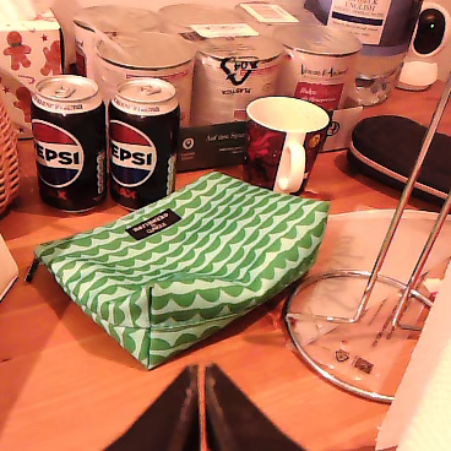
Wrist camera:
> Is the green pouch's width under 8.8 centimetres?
No.
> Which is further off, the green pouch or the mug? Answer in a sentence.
Between the mug and the green pouch, the one that lies farther from the camera is the mug.
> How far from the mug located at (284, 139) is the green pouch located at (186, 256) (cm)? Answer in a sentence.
A straight line from the green pouch to the mug would be 16.9 centimetres long.
